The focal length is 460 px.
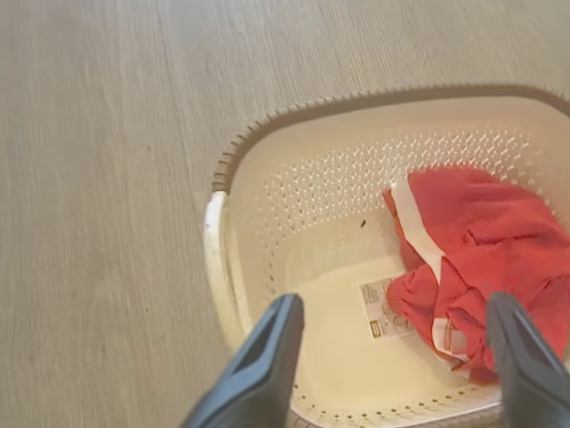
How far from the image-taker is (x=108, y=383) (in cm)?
42.1

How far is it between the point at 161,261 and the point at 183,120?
0.155 meters

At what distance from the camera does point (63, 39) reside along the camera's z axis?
0.587m

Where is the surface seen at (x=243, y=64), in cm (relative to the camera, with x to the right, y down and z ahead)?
(-4.3, -16.6, 55.8)

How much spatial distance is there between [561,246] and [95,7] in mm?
567

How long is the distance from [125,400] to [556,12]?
67.6cm

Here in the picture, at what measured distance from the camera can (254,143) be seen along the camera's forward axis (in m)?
0.328

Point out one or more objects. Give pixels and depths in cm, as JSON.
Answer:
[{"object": "label", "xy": [379, 307], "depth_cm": 41.8}]

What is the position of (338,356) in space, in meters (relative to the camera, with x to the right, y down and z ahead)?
(0.045, 0.126, 0.403)

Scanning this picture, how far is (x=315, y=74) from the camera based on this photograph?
54.8 cm

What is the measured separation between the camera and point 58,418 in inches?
16.31

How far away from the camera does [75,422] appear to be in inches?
16.18

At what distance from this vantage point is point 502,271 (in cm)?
36.9

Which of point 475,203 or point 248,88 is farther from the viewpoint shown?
point 248,88

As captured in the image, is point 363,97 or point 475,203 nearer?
point 363,97

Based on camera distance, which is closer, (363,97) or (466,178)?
(363,97)

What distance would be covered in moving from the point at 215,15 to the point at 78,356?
1.299ft

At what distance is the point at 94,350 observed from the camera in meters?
0.435
